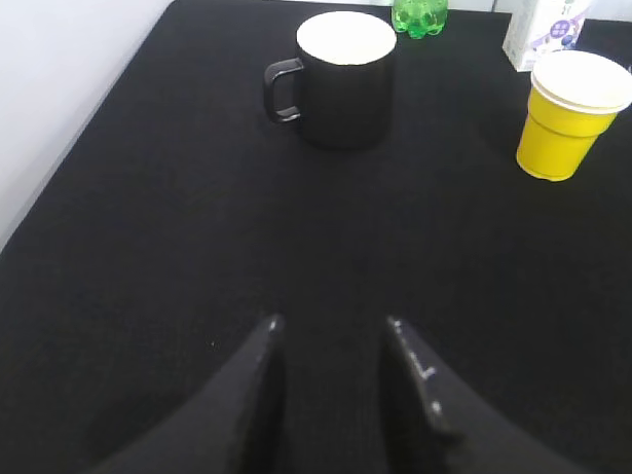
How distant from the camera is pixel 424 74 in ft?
1.668

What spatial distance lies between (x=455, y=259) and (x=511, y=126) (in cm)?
17.0

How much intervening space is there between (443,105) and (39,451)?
16.14 inches

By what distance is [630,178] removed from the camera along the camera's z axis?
0.411 metres

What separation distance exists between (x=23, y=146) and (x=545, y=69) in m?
0.438

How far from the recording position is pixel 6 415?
0.942 ft

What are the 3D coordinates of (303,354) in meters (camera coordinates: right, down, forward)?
(-0.007, 0.071, 0.310)

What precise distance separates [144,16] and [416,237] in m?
0.425

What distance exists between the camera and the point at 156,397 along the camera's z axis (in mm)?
294

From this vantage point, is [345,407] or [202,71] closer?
[345,407]

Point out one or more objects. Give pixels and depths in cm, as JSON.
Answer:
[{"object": "black mug", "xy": [340, 76], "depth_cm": 38.1}]

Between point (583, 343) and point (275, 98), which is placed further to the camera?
point (275, 98)

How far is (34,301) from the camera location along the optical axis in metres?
0.334

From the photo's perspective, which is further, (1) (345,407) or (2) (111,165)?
(2) (111,165)

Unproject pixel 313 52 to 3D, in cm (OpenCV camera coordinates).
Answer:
(-0.2, -14.3, 38.9)

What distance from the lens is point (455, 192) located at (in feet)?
1.310

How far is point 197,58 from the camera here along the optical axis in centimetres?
52.5

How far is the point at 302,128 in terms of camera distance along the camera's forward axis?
0.432m
